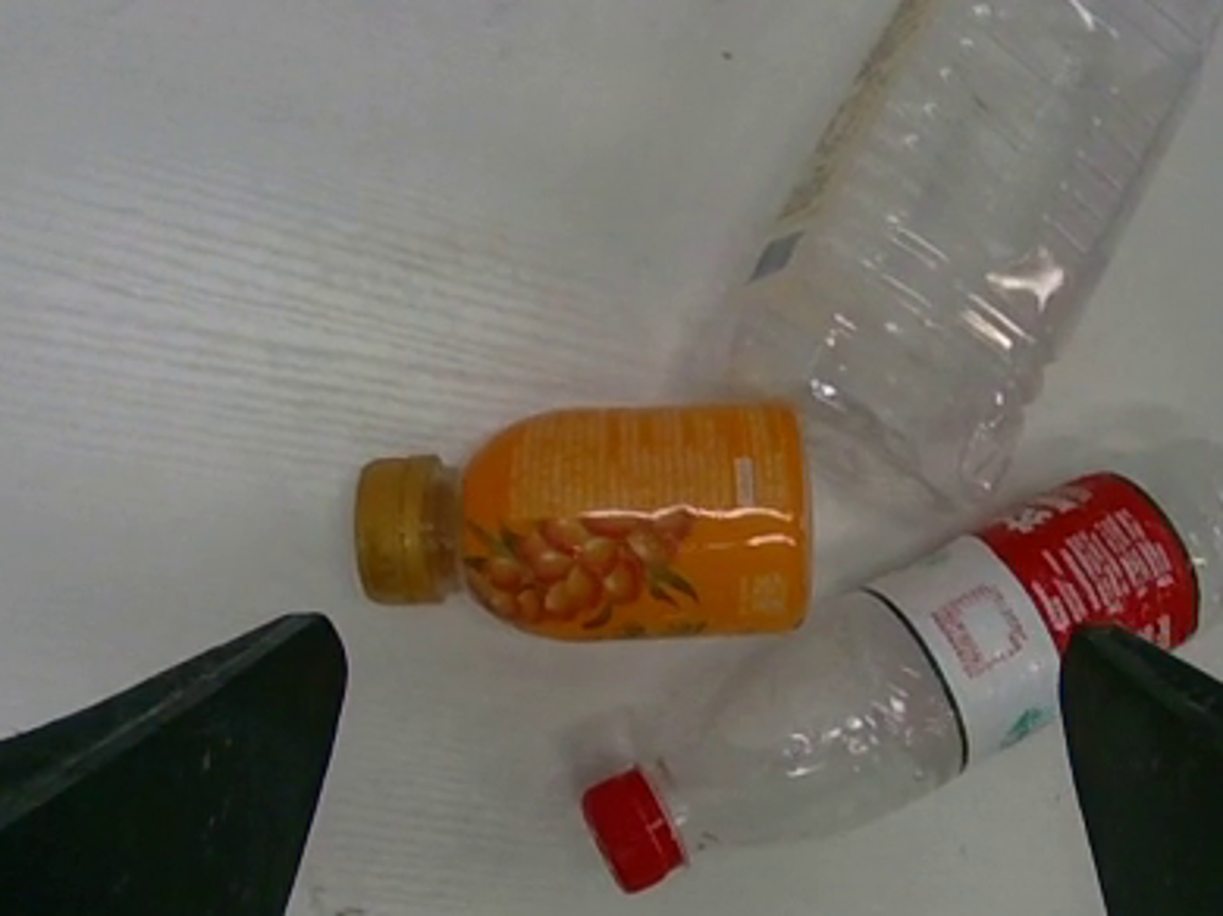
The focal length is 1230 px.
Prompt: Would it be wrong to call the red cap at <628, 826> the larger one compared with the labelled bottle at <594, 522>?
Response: Yes

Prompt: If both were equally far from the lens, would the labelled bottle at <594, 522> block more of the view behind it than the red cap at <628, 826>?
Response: Yes

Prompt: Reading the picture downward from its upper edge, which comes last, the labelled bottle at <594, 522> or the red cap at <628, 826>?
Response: The red cap

